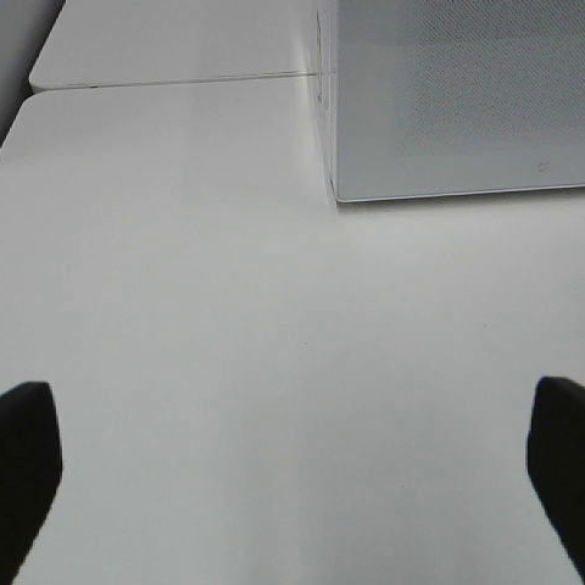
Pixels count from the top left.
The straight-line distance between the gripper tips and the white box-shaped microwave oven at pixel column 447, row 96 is 0.361 m.
